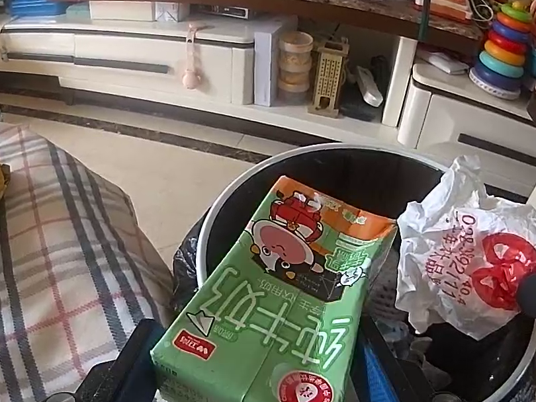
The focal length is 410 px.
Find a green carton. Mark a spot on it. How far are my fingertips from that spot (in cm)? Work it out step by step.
Where the fingertips would meet: at (251, 329), depth ~ 13.1 cm
Green carton: at (255, 356), depth ~ 10.0 cm
Ahead = object depth - fingertip depth = 10.0 - 13.1 = -3.1 cm
Right of the fingertips ~ 0.1 cm
Down from the fingertips ~ -0.1 cm
Straight-line distance = sqrt(ahead**2 + right**2 + down**2) = sqrt((-3.1)**2 + 0.1**2 + (-0.1)**2) = 3.1 cm
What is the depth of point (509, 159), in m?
0.905
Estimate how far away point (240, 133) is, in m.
1.194
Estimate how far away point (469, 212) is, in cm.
16.4
